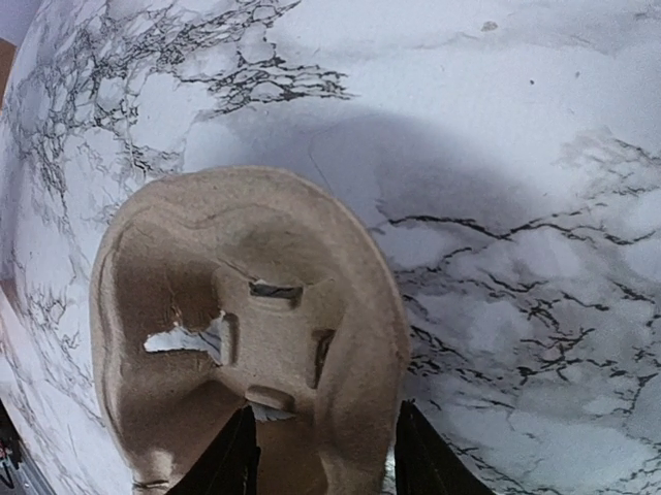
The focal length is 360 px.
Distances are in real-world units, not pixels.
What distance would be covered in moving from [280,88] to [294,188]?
7.6cm

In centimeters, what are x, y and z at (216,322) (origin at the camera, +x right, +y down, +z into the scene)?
(-4.1, 3.1, 13.4)

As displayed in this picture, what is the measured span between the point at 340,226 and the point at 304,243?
0.016 metres

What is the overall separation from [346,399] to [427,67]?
0.103 meters

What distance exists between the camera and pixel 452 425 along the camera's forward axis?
96mm

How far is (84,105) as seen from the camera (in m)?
0.199

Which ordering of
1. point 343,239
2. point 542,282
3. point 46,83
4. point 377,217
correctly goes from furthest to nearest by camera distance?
point 46,83, point 377,217, point 542,282, point 343,239

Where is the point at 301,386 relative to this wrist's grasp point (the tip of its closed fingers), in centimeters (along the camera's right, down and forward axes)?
(-0.8, -0.3, 2.3)

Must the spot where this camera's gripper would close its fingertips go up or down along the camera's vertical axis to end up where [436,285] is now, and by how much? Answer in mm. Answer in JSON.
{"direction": "up", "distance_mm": 40}

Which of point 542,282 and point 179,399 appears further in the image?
point 179,399

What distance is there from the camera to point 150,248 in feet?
0.348

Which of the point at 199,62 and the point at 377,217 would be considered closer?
the point at 377,217

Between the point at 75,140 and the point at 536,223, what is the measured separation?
264 millimetres

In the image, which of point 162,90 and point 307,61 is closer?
point 307,61

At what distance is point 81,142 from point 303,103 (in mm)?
170

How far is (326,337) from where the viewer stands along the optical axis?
0.367 ft

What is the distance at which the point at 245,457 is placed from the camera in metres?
0.079

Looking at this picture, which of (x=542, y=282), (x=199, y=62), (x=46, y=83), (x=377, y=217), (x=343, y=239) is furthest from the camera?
(x=46, y=83)

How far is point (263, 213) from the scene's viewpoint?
77 mm

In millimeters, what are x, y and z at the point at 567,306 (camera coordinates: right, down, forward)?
(71, 18, 85)

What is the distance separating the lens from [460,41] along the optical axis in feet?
0.331

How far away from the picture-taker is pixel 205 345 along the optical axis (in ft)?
0.447

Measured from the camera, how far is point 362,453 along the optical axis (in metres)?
0.068

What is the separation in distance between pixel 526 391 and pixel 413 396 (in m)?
0.035

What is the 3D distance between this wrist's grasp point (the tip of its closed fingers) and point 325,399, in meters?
0.029

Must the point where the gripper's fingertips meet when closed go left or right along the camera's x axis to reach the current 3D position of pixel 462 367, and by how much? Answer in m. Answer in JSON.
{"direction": "right", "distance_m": 0.041}

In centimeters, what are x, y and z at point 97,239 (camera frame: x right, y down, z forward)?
(-12.8, -0.3, 17.6)
